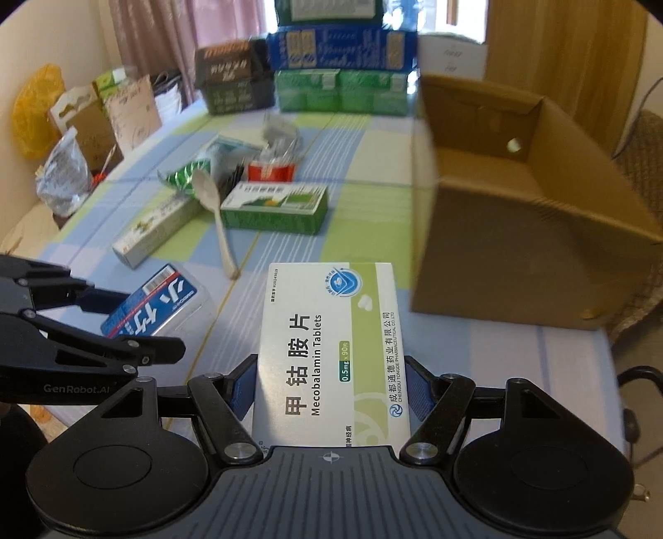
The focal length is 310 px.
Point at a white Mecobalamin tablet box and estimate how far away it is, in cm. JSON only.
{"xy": [331, 351], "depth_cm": 13.0}
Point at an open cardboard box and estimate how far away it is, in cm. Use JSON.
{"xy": [530, 232], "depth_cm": 16.8}
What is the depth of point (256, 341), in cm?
24.8
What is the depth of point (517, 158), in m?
0.416
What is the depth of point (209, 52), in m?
0.467
